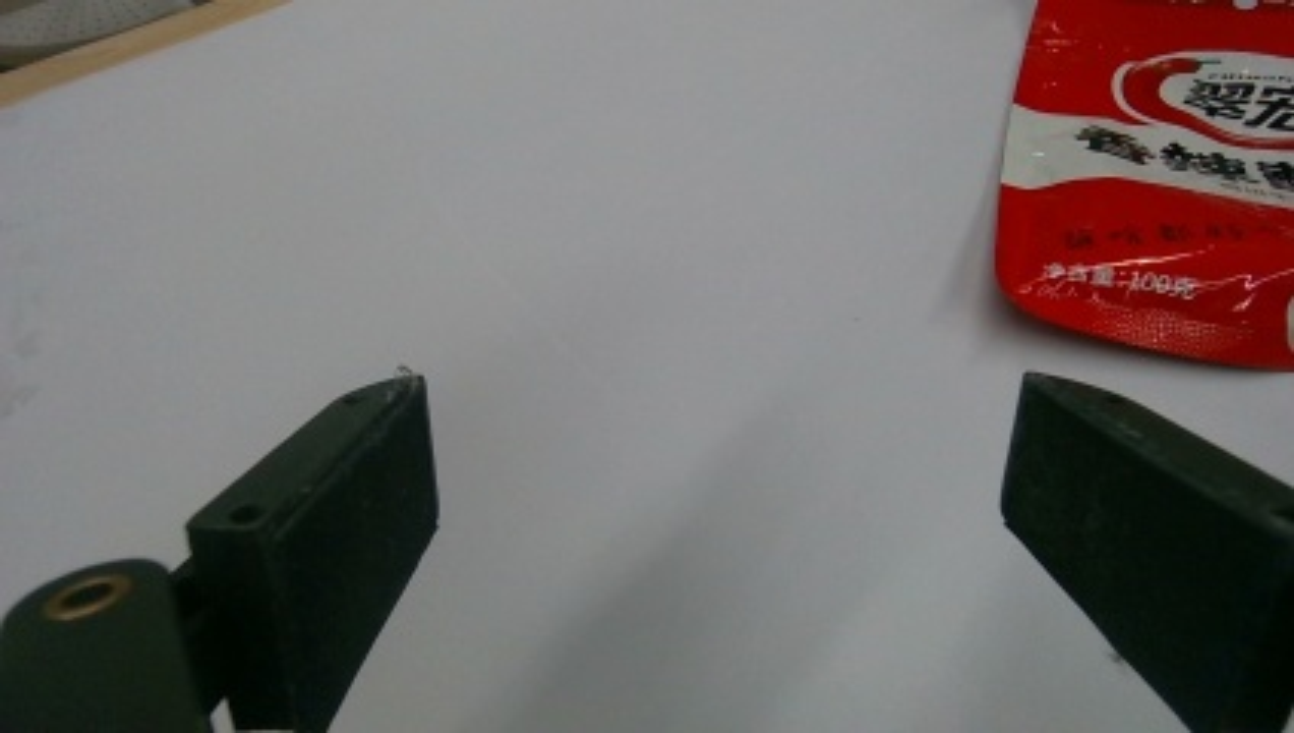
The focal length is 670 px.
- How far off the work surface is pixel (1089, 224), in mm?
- It's 16 millimeters up.
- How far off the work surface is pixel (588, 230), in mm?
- Its height is 0 millimeters.
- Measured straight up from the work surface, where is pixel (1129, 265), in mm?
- Its height is 18 millimeters.
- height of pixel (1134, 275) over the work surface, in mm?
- It's 18 millimeters up.
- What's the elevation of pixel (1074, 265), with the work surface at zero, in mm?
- It's 16 millimeters up.
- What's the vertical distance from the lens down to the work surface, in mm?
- It's 154 millimeters up.
